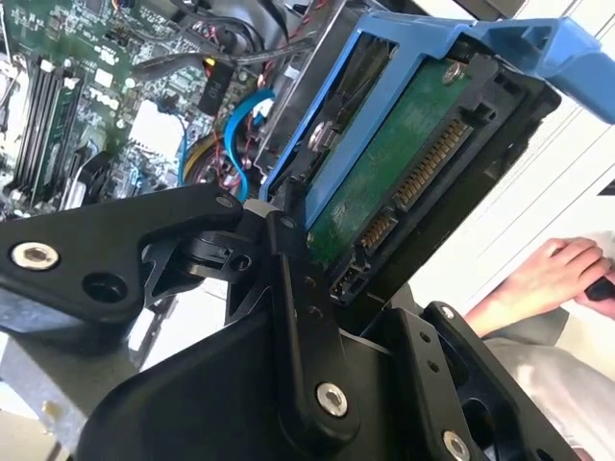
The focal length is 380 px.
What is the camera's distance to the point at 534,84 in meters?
0.079

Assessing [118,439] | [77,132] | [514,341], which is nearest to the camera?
[118,439]

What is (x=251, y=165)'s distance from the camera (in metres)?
0.299

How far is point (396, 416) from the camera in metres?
0.079

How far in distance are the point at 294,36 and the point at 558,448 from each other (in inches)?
10.15

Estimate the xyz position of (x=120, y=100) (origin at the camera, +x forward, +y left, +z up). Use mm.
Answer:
(353, 173, 120)

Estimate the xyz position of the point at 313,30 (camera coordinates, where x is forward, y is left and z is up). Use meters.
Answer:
(0.237, -0.005, 0.124)

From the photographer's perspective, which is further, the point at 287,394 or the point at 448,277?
the point at 448,277

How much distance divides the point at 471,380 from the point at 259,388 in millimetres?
64

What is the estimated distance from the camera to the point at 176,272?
0.102 meters

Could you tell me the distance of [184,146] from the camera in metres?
0.365

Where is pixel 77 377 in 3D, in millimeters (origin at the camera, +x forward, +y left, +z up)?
(62, 37, -24)

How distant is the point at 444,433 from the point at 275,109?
235 millimetres

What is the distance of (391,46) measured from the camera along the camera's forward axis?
136mm

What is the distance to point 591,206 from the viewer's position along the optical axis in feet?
1.665

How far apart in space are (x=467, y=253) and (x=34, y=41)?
493mm

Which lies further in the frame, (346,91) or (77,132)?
(77,132)

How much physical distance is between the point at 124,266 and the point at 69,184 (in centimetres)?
30.6

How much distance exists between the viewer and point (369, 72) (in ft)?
0.490

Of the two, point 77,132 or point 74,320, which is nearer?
point 74,320

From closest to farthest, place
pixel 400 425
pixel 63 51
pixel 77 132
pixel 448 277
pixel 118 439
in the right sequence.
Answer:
pixel 118 439 < pixel 400 425 < pixel 63 51 < pixel 77 132 < pixel 448 277

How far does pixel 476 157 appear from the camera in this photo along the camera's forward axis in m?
0.089

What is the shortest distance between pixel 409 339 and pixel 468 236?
0.394m
